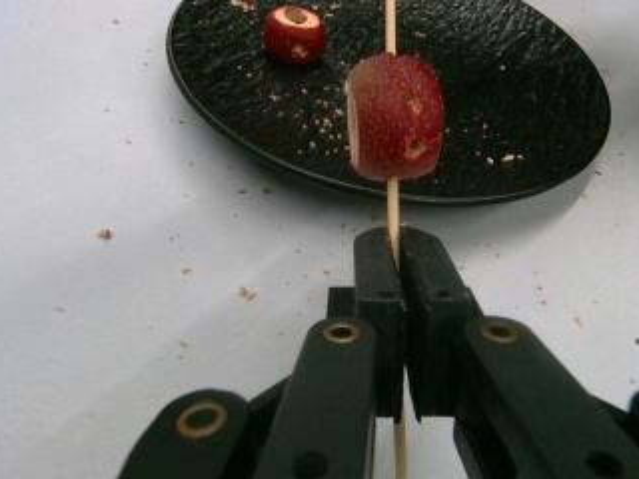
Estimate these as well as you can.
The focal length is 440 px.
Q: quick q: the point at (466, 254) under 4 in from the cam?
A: Nope.
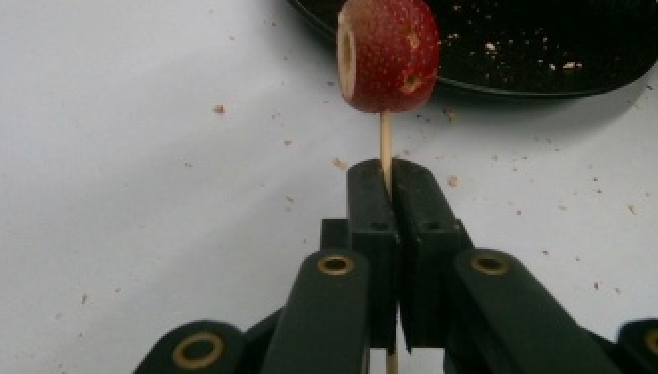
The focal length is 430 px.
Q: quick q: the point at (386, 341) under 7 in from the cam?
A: Yep.
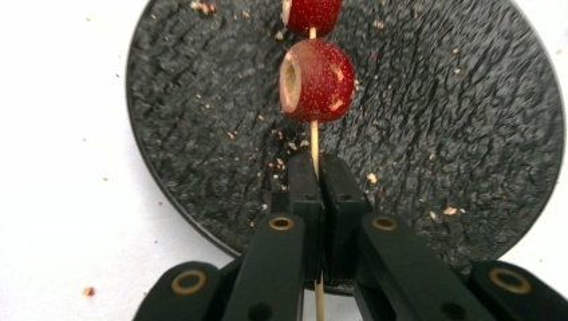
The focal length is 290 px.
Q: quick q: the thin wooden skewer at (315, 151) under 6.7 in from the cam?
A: Yep.
